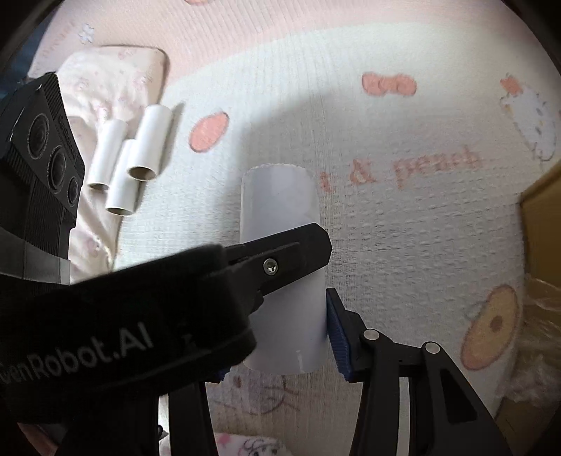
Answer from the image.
[request] How much more distant than the spot at 227,401 is the spot at 157,191 (m)? Reply in plain English.
[reply] 0.08 m, approximately.
[request] For this image, determine the depth of the spot at 443,302. Give it in m. Reply in plain English.
[reply] Roughly 0.11 m.
[request] Who is nearer to the camera, the spot at 128,224 or the spot at 344,256? Reply in plain English.
[reply] That would be the spot at 344,256.
[request] How much distance lies between the spot at 438,128 and the spot at 157,191, point to point (m)? Reply in plain English.
[reply] Close to 0.30 m.
